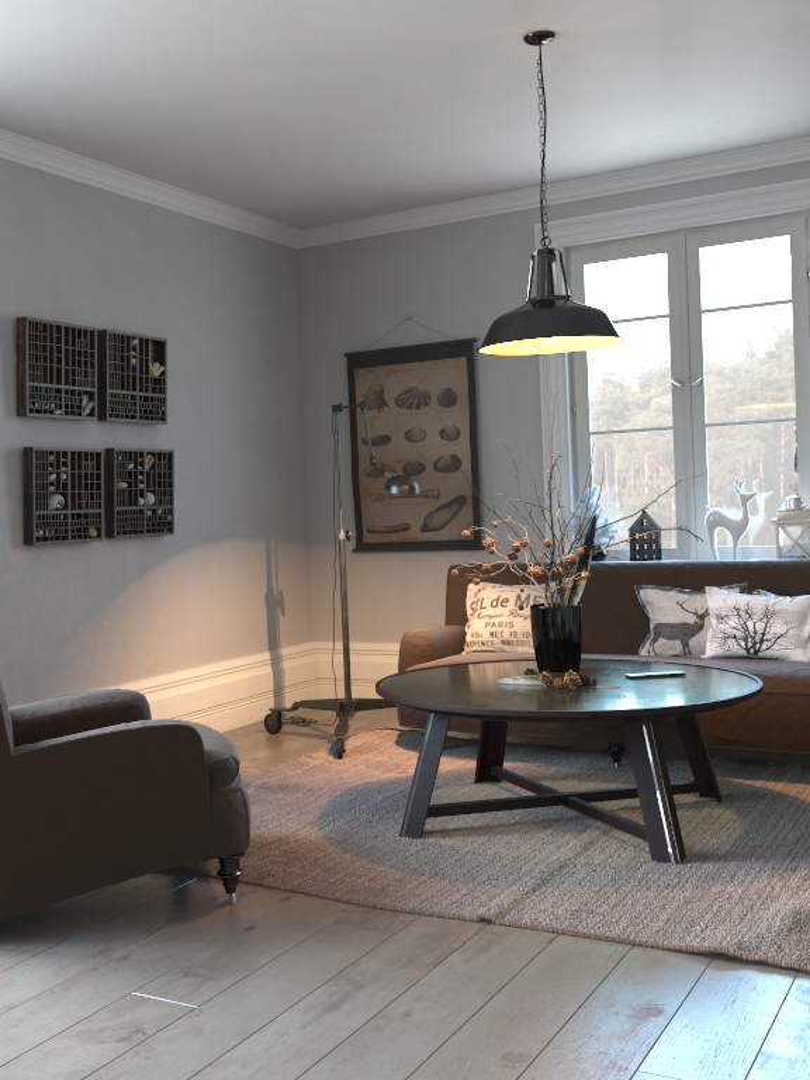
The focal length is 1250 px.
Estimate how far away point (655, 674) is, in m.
4.413
